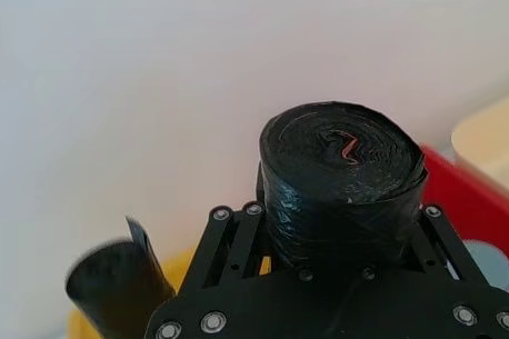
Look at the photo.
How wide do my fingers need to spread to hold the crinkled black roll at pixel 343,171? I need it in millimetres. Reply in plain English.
The breadth of the crinkled black roll at pixel 343,171 is about 47 millimetres.
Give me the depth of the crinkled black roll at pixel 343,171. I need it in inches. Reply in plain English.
From the lens, the crinkled black roll at pixel 343,171 is about 4.9 inches away.
